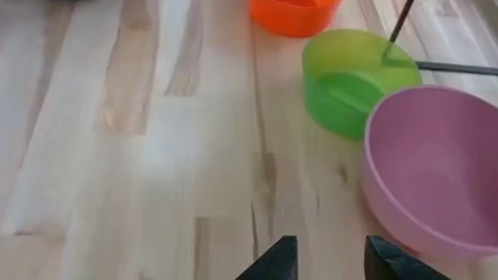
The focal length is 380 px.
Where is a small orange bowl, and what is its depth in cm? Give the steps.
Position in the image: (298, 12)
Edges: (250, 9), (335, 9)
Apparent size = 335 - 250 = 85 px
True size ~ 9.5 cm
Distance = focal length * true size / apparent size = 380 * 9.5 / 85 = 42.5 cm
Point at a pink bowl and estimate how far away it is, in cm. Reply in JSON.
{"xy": [461, 187], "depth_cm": 34.3}
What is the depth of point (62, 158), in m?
0.30
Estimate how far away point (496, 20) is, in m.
0.26
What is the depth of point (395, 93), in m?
0.30
